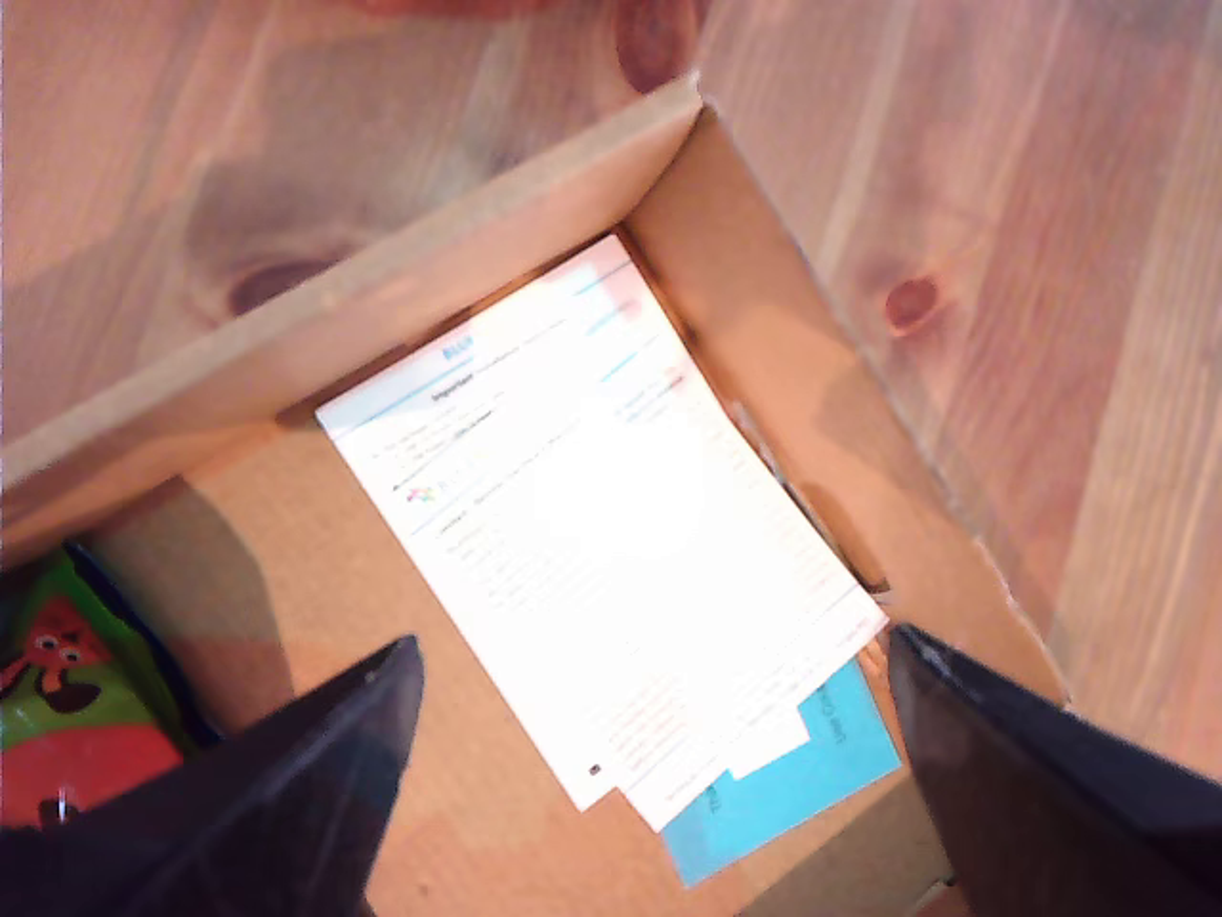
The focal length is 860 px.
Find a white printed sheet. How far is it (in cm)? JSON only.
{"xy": [611, 556], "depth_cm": 19.4}
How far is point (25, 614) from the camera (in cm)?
15.6
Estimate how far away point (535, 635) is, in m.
0.191
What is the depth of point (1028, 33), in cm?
21.3
